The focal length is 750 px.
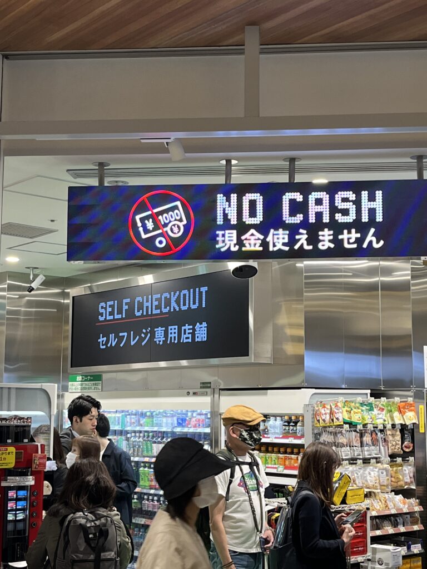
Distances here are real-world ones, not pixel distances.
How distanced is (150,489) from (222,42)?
19.7 ft

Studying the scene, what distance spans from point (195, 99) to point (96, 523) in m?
2.43

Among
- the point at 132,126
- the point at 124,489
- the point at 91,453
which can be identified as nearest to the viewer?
the point at 132,126

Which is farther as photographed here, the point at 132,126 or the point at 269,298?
the point at 269,298

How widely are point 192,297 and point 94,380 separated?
2312 mm

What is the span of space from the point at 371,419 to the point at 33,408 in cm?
391

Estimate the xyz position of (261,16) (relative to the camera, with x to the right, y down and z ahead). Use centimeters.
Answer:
(24, -134, 377)

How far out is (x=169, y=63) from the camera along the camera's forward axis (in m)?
4.26

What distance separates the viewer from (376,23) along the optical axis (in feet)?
12.6

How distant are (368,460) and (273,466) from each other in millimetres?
998

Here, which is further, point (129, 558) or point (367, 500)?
point (367, 500)

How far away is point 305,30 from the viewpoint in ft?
13.0

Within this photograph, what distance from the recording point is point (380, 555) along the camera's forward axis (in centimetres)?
661

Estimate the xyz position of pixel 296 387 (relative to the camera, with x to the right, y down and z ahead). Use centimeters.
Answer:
(84, 104, 761)

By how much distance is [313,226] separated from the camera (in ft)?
13.2

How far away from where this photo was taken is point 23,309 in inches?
419

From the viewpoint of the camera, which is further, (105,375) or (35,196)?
(105,375)

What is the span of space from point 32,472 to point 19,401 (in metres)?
4.04

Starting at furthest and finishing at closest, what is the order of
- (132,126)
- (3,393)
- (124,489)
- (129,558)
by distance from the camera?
1. (3,393)
2. (124,489)
3. (129,558)
4. (132,126)

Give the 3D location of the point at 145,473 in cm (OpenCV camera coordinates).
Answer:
(-80, 223, 884)

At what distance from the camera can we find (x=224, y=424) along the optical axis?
529 cm

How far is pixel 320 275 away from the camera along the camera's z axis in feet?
25.8

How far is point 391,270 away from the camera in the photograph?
8.51 meters
